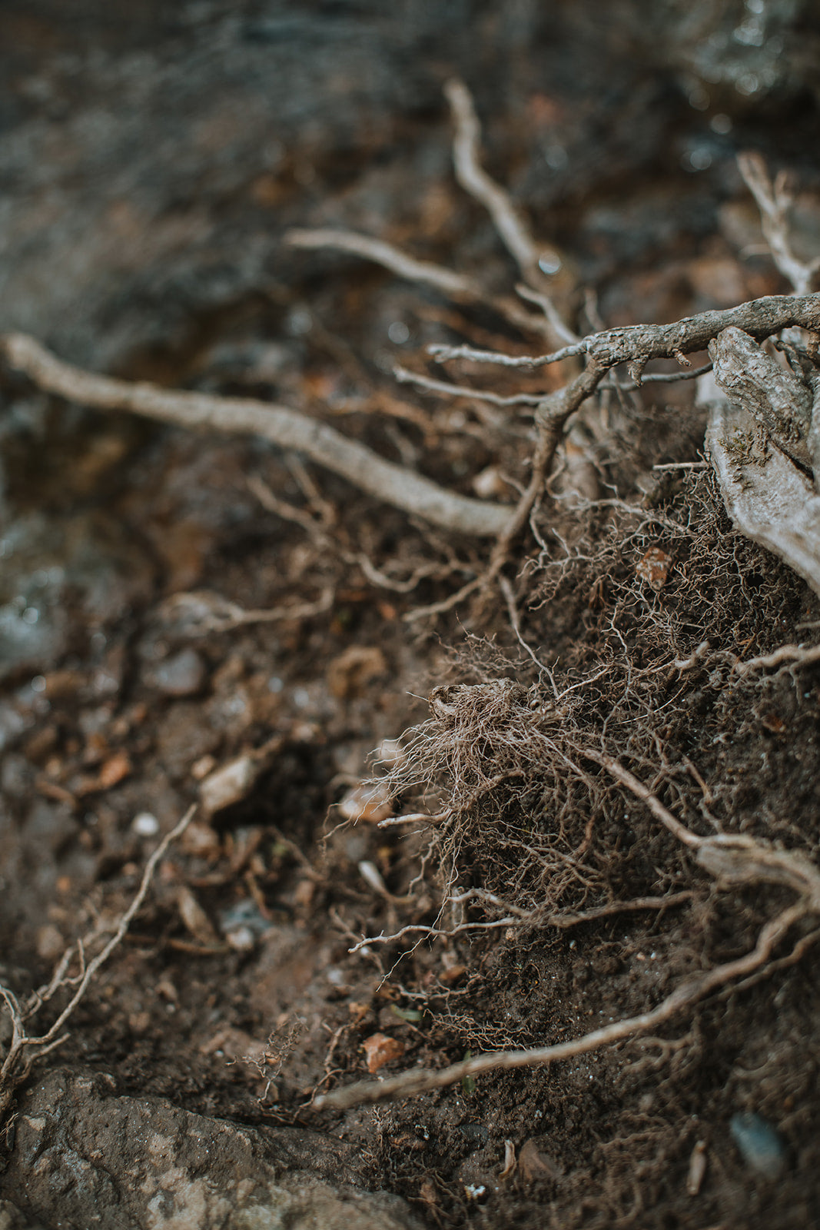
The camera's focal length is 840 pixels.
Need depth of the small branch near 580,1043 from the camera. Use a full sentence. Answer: The small branch near 580,1043 has a depth from the camera of 29.0 centimeters.
